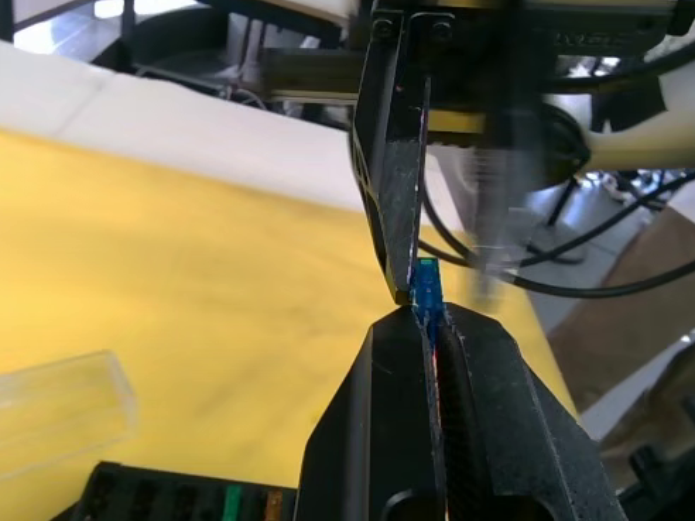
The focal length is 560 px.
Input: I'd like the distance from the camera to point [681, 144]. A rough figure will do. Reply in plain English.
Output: The depth is 268 millimeters.
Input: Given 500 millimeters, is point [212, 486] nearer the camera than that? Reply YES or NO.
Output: YES
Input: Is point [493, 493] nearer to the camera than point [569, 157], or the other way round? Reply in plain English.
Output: It looks like point [493, 493] is nearer.
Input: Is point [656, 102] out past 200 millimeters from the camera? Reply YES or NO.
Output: YES
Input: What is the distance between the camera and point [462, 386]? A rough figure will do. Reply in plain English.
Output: Depth: 70 millimeters.
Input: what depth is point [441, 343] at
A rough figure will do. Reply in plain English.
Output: Approximately 83 millimeters.
